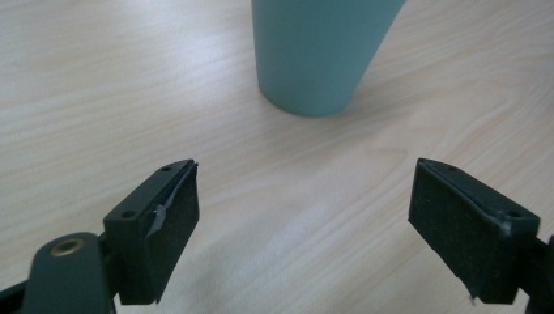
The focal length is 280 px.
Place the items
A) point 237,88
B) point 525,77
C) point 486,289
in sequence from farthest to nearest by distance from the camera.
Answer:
1. point 525,77
2. point 237,88
3. point 486,289

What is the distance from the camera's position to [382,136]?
0.609 ft

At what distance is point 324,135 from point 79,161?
0.14m

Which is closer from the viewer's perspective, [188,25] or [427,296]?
[427,296]

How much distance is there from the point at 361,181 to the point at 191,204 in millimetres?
104

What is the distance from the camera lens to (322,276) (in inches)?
5.24

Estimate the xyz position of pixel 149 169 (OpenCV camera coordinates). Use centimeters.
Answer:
(-7.0, 0.7, 15.4)

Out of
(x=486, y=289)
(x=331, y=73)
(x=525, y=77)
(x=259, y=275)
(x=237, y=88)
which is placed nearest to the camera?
(x=486, y=289)

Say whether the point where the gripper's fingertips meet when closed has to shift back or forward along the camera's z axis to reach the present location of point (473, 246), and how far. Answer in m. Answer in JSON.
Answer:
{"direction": "back", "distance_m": 0.044}

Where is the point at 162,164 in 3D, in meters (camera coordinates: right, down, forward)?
(-0.063, 0.004, 0.157)

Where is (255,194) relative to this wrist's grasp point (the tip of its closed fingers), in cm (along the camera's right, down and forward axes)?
(-2.1, 1.2, 3.9)

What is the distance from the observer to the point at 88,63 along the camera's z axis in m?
0.20

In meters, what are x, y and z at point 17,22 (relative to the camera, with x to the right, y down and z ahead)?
(-0.197, -0.102, 0.214)

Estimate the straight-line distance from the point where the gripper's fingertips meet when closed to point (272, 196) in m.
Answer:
0.04

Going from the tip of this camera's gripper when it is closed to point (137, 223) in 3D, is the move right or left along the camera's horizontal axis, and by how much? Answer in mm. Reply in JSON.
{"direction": "left", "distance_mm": 41}

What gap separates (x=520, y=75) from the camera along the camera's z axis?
0.801ft

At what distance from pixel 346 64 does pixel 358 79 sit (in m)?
0.03

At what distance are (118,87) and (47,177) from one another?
0.236 ft

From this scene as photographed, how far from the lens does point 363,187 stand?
0.16m

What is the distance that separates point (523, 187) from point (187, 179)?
19.9cm

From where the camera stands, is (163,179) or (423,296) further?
(423,296)

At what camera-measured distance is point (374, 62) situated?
23.2 cm

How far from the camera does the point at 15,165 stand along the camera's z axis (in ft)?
0.48

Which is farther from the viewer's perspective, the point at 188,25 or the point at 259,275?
the point at 188,25

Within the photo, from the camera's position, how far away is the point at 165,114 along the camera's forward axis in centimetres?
17.7

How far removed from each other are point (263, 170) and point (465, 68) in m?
0.20

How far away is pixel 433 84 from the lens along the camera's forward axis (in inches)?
8.78
